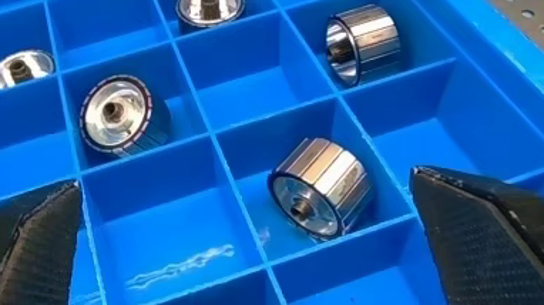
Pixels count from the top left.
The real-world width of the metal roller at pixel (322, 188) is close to 3.3cm.
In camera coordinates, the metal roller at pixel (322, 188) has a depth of 19.5cm.
